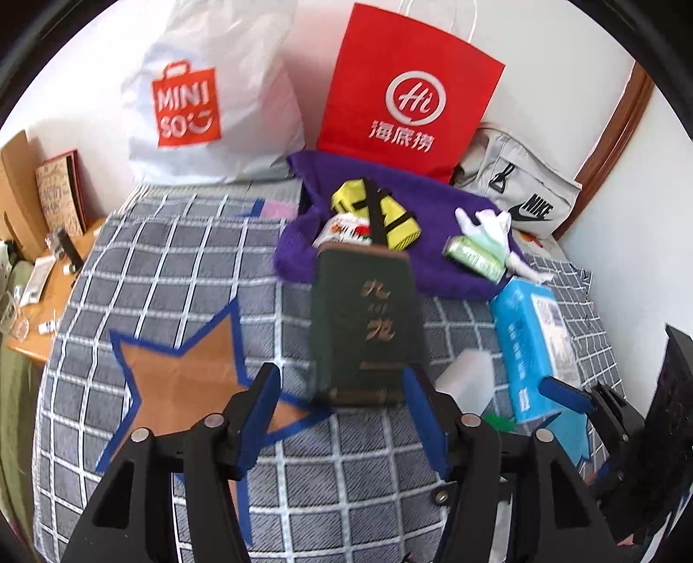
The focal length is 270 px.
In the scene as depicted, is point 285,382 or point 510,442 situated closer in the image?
point 510,442

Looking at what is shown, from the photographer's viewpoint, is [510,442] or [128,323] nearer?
[510,442]

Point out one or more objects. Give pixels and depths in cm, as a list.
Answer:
- checked bedspread (173, 269): 22.6 cm
- grey Nike bag (524, 191): 38.0 cm
- green packet (474, 256): 27.9 cm
- white glove (490, 225): 33.0 cm
- purple towel (433, 217): 37.0 cm
- red paper bag (412, 91): 26.4 cm

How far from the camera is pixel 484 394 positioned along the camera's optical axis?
0.647 feet

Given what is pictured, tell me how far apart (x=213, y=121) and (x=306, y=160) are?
13.7cm

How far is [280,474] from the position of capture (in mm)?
157

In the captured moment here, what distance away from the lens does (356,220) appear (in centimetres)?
28.7

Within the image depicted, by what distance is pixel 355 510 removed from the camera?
0.152 m

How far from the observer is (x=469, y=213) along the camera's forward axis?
39.7 centimetres

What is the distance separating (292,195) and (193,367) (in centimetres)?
24.5

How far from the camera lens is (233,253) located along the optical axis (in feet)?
0.831

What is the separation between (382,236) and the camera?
0.281 metres

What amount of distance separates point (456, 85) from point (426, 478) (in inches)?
17.98

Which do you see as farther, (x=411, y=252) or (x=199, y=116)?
(x=411, y=252)

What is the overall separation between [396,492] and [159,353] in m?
0.221

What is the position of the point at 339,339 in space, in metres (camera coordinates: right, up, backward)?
(-0.001, -0.024, -0.164)

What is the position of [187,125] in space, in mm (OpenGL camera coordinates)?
(-166, 188, -203)

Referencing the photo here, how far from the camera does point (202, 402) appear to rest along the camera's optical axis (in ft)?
0.561
